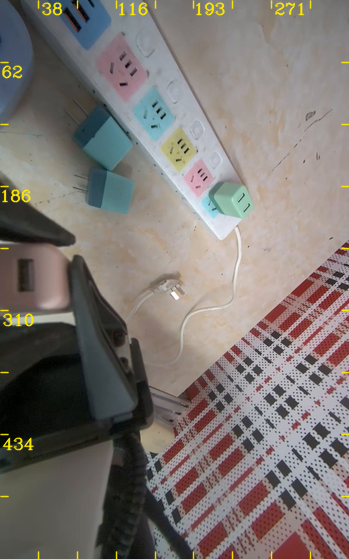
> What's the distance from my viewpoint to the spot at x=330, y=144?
Its depth is about 38.0 centimetres.
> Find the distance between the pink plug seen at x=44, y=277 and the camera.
I'd say 7.3 centimetres.
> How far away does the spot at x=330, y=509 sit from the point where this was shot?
The depth is 35.9 centimetres.
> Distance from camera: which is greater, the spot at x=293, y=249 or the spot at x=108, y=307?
The spot at x=293, y=249 is further.
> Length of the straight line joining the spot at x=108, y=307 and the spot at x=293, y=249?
It's about 47.4 centimetres.
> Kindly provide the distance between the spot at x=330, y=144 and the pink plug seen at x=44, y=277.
Roughly 52.2 centimetres in a straight line.
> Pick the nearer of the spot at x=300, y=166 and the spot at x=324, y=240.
The spot at x=300, y=166 is nearer the lens.
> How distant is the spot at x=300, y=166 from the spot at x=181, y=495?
Looks like 77.2 centimetres.
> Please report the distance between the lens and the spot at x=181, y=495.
Approximately 47.7 centimetres.
